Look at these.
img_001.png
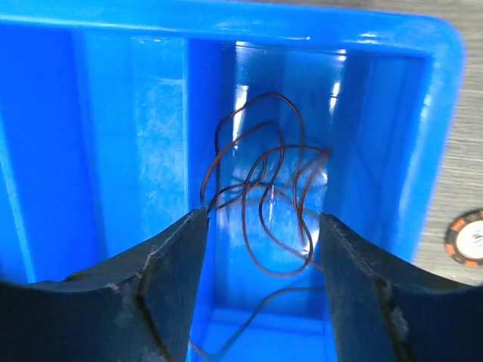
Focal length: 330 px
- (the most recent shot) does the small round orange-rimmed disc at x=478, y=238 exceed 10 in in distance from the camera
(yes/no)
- no
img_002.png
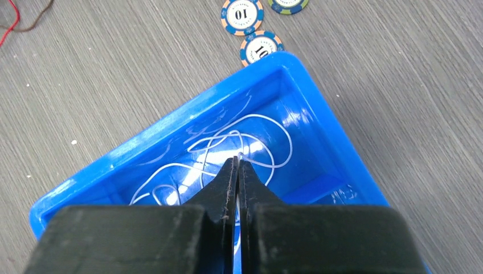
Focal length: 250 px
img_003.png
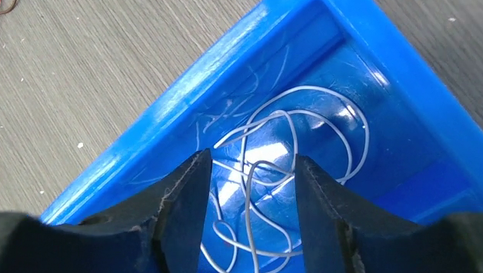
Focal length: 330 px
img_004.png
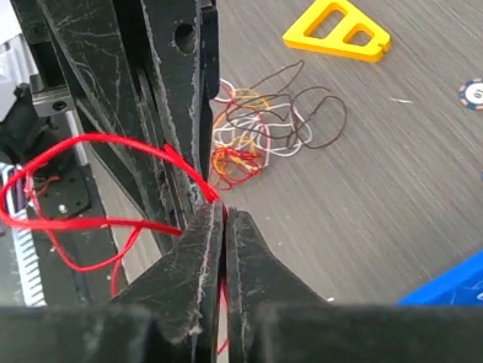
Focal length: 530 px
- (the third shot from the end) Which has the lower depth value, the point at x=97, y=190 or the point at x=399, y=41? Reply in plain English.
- The point at x=97, y=190 is the nearer one.
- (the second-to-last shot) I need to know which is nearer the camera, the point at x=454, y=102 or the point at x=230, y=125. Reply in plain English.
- I'd say the point at x=454, y=102.
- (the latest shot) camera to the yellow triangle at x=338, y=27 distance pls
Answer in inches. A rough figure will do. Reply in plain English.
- I'd estimate 26 in.
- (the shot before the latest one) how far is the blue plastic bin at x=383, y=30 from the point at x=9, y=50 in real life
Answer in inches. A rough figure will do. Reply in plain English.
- Roughly 12 in in a straight line.
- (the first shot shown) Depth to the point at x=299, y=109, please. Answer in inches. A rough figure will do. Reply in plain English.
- Depth: 7 in.
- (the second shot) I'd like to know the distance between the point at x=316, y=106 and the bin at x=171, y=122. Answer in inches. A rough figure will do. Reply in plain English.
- My estimate is 3 in.
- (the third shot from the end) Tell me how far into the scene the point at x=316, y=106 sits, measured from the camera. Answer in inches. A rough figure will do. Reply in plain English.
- Its depth is about 5 in.
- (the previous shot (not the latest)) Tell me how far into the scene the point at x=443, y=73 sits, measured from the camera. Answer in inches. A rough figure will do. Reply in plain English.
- Roughly 6 in.
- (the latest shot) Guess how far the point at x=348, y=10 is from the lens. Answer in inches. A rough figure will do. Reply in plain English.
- Depth: 27 in.
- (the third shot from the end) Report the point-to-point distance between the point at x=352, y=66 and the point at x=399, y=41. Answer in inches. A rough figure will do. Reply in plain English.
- 2 in
